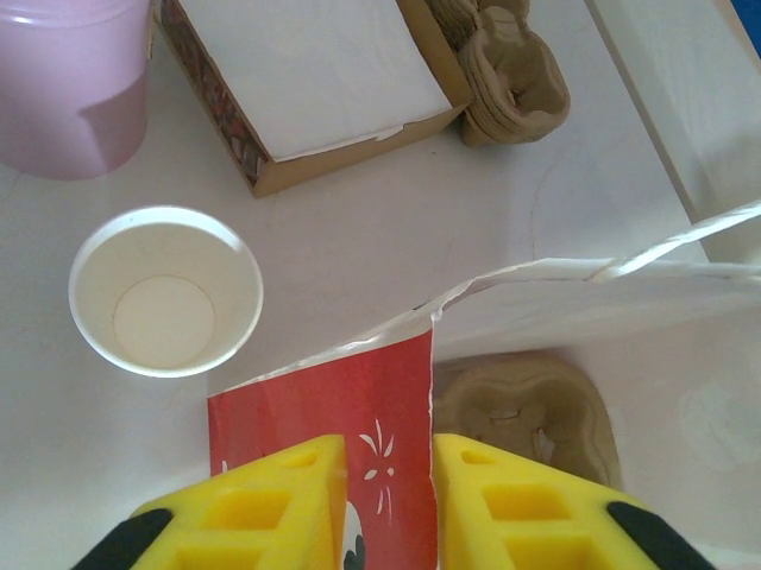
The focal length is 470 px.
Which side of the pink cup near x=73, y=54 are the gripper jaws on in the image, right or left?
a: left
b: right
=> b
Judging by the picture, is the white cup near x=164, y=282 right of the gripper or left of it?
a: right
b: left
=> b
Picture-wise, does getting the white cup near x=164, y=282 to the pink cup near x=73, y=54 require moving it down or up?
a: up
b: down
=> a
Is the white cup near x=164, y=282 supposed to come closer to the camera or go farther from the camera to get to the pink cup near x=73, y=54?
a: closer
b: farther
=> a
